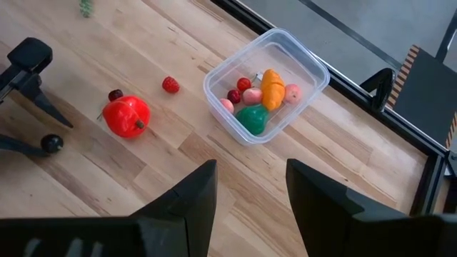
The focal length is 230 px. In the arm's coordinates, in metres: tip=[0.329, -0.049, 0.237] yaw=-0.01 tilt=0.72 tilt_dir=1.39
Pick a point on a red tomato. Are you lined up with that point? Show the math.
Red tomato: at (126, 111)
Spot straight below the gripper: (216, 198)
Error right in the image: about -0.128 m
Error up in the image: about 0.106 m
Image right, in the arm's axes = (cos(yaw), sin(yaw)) = (cos(-0.01), sin(-0.01)) = (1.000, -0.010)
Image up, in the arm's axes = (-sin(yaw), cos(yaw)) = (0.010, 1.000)
Move = error right * image right + error up * image up = -0.128 * (1.000, -0.010) + 0.106 * (0.010, 1.000) = (-0.127, 0.107) m
Target = tip + move = (0.329, -0.049) + (-0.127, 0.107) = (0.202, 0.058) m
Length of the move = sqrt((-0.127)^2 + 0.107^2) = 0.166 m
Lined up (within 0.02 m)? 0.166 >= 0.02, so no
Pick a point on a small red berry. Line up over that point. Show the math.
Small red berry: at (170, 85)
Spot straight below the gripper: (216, 198)
Error right in the image: about -0.080 m
Error up in the image: about 0.169 m
Image right, in the arm's axes = (cos(yaw), sin(yaw)) = (cos(-0.01), sin(-0.01)) = (1.000, -0.010)
Image up, in the arm's axes = (-sin(yaw), cos(yaw)) = (0.010, 1.000)
Move = error right * image right + error up * image up = -0.080 * (1.000, -0.010) + 0.169 * (0.010, 1.000) = (-0.078, 0.170) m
Target = tip + move = (0.329, -0.049) + (-0.078, 0.170) = (0.251, 0.121) m
Length of the move = sqrt((-0.078)^2 + 0.170^2) = 0.187 m
Lined up to begin with (within 0.02 m)? 0.187 >= 0.02, so no
